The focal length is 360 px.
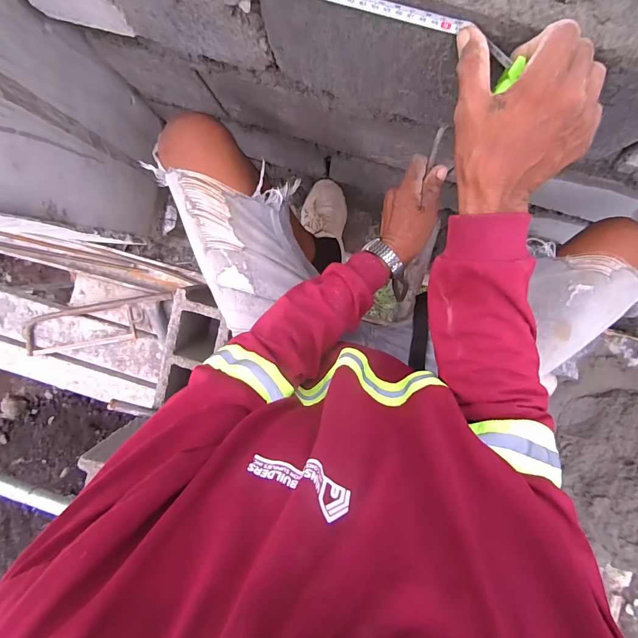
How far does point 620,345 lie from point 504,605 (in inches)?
36.34

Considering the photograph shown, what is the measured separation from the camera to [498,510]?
251 millimetres

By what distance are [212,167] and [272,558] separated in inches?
18.11

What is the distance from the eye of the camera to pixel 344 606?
177 millimetres

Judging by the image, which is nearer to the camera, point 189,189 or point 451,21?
point 451,21

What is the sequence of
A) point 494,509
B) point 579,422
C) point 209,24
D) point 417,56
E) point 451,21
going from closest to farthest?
1. point 494,509
2. point 451,21
3. point 417,56
4. point 209,24
5. point 579,422

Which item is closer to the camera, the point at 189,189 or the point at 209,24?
the point at 209,24

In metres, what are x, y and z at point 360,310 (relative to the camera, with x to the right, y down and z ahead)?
(0.055, -0.012, 0.467)

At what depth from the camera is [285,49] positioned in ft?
1.290

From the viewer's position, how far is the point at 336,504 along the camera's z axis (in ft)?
0.763

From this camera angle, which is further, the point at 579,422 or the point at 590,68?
the point at 579,422

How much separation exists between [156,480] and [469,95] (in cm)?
35.4

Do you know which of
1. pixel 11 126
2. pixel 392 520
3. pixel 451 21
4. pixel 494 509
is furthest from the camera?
pixel 11 126

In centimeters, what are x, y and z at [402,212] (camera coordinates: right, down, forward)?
(10.9, -13.9, 46.5)

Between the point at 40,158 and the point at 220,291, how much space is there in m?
0.346

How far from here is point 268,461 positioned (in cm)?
24.9

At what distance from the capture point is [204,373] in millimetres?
347

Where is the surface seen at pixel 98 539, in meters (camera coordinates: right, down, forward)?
(-0.109, 0.109, 0.176)

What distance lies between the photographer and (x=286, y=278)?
1.789 ft

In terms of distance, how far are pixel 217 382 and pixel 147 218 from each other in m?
0.736

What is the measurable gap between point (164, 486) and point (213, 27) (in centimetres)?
46.0

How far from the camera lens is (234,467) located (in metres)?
0.235

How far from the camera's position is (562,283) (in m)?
0.475
